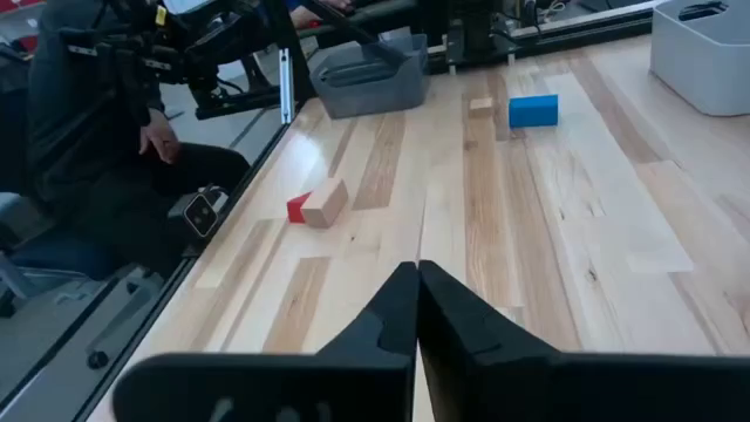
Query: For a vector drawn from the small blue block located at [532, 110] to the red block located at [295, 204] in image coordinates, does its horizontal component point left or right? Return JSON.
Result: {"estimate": "left"}
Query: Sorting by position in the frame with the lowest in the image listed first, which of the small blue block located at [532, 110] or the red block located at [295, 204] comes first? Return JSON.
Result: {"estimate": "the red block"}
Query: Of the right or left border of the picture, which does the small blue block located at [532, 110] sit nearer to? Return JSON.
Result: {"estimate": "right"}
